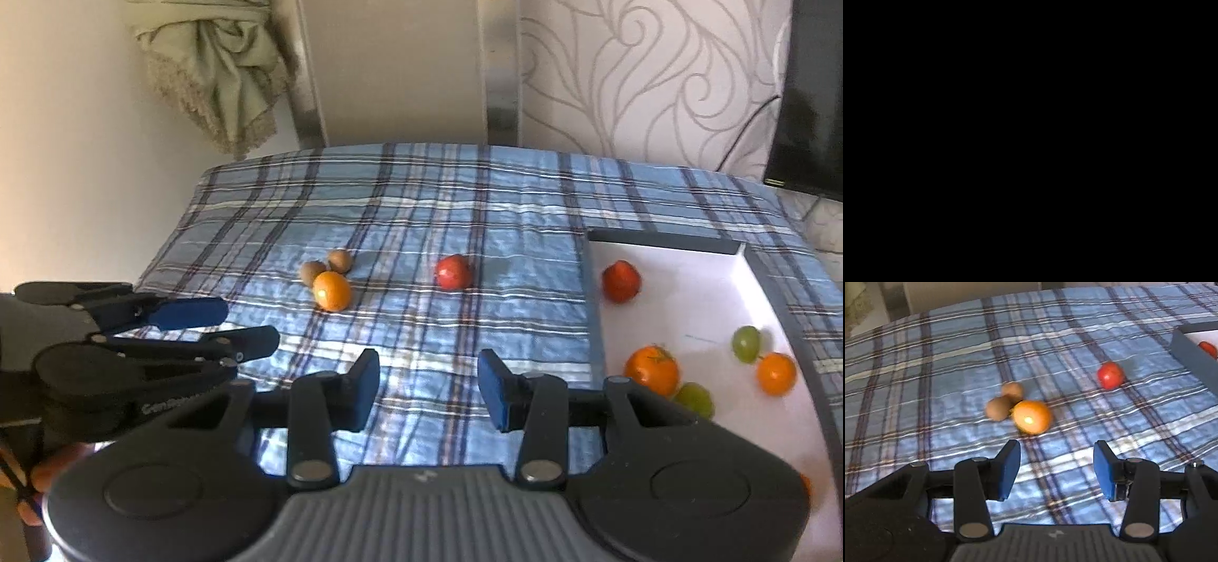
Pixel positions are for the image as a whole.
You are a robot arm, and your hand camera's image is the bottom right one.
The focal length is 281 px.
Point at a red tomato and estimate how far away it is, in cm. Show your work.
Position in the image: (1110, 376)
Opposite edges: (1103, 362), (1116, 388)
Size in pixels = √((1116 − 1103)² + (388 − 362)²) = 29 px
Actual size ≈ 3.3 cm
Depth = focal length × actual size / size in pixels = 281 × 3.3 / 29 = 32.0 cm
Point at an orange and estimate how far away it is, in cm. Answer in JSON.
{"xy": [1032, 417], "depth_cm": 25.7}
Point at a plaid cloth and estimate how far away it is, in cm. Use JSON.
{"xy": [915, 371], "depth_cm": 35.5}
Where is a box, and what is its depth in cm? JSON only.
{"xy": [1208, 367], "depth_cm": 29.8}
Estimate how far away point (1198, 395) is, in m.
0.304
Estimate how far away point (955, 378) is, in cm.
34.0
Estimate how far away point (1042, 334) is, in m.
0.421
